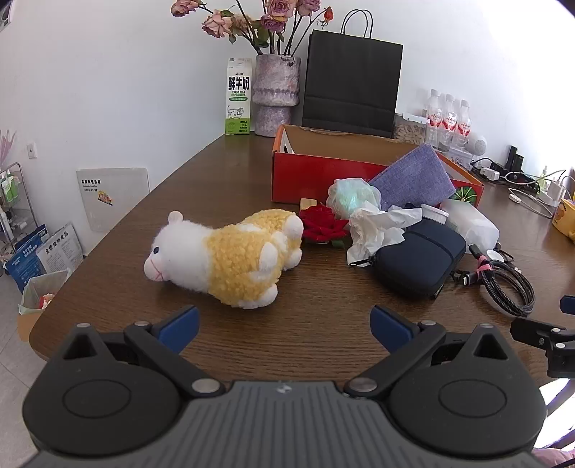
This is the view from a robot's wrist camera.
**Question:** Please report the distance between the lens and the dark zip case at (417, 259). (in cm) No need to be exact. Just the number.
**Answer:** 23

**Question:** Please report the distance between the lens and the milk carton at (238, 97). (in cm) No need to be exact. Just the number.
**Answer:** 67

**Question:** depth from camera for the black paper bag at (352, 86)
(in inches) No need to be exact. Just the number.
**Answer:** 24

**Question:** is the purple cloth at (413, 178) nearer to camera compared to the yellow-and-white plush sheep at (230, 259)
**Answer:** No

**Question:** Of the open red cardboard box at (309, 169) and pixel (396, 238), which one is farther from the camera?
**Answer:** open red cardboard box at (309, 169)

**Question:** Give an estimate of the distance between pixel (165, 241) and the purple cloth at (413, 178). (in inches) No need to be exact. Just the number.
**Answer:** 12

